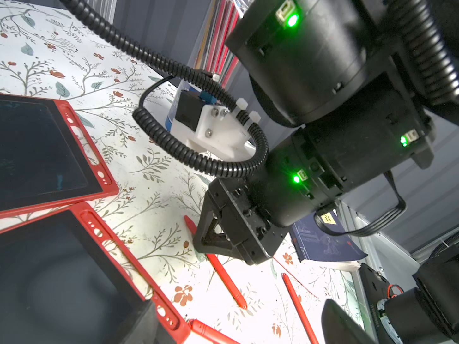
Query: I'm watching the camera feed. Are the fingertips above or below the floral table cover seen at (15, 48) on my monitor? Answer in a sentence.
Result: In the image, the fingertips are below the floral table cover seen at (15, 48).
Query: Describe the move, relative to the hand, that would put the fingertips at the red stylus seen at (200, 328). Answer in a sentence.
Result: Expressed in the hand's own frame, the displacement to the red stylus seen at (200, 328) is 3.1 cm left, 8.9 cm down and 4.7 cm forward.
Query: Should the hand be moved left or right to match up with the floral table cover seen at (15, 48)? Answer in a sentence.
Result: To reach the floral table cover, the hand has to go left.
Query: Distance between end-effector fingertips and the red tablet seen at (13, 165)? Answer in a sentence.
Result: The red tablet seen at (13, 165) is located 21.9 cm from the end effector's fingertips.
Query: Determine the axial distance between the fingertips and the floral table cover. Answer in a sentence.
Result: The gripper's remaining advance to be level with the floral table cover is 26.2 cm.
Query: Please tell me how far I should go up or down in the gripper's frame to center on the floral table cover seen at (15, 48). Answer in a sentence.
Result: The gripper's vertical error to the floral table cover seen at (15, 48), expressed in its own frame, is 11.7 cm up.
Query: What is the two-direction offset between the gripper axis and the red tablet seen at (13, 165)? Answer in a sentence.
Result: Aligning the claw with the red tablet seen at (13, 165) in the gripper's frame takes 19.0 cm left and 2.4 cm up.
